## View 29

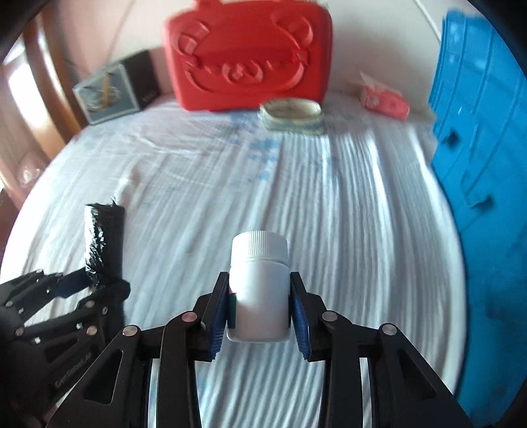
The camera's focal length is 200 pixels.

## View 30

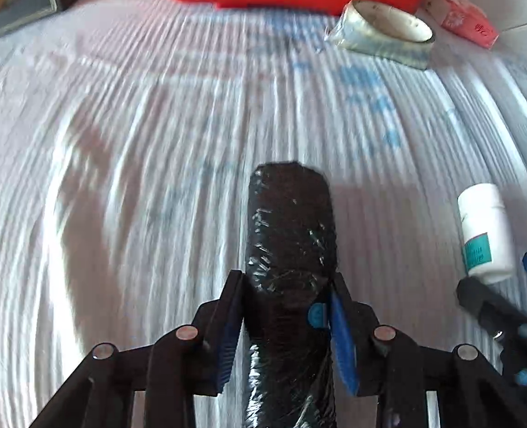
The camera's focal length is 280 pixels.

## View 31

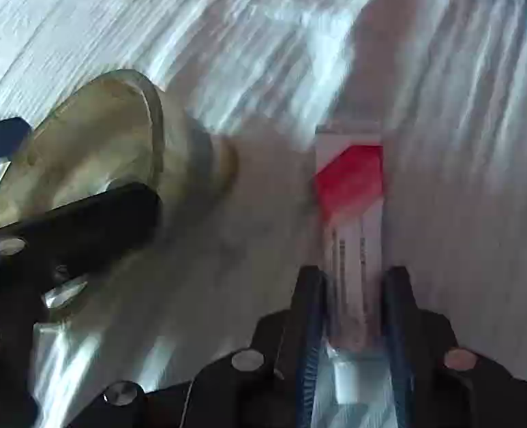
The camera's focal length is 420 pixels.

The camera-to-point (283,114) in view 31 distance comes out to 16.3 centimeters.
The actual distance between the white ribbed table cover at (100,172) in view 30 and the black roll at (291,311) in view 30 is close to 13.4 centimeters.
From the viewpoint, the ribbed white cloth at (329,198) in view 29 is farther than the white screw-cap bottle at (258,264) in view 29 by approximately 12.7 centimeters.
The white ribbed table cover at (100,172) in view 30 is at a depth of 15.0 centimeters.
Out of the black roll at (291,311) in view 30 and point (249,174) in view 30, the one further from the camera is point (249,174) in view 30.
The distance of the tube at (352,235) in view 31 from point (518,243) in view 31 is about 5.3 centimeters.
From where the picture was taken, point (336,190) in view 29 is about 23.3 centimeters away.
